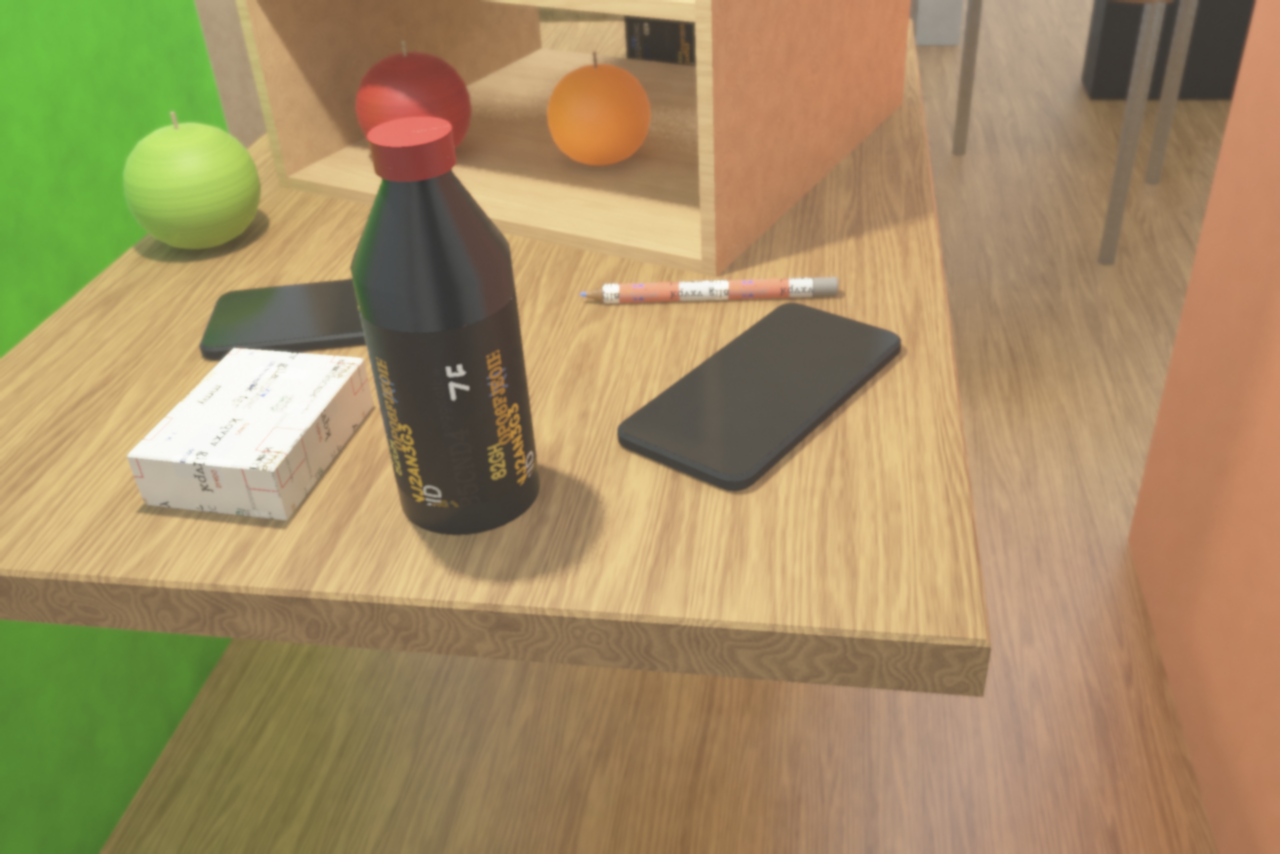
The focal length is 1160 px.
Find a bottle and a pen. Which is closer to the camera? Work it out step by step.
Bottle: pixel (443, 338), depth ≈ 43.0 cm
Pen: pixel (715, 290), depth ≈ 63.4 cm
Depths: 43.0 < 63.4
Closer: bottle
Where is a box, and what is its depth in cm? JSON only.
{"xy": [253, 434], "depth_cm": 50.4}
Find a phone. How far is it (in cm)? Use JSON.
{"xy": [759, 395], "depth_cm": 54.4}
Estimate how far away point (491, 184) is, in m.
0.772
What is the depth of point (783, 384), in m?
0.551
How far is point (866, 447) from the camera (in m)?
0.519
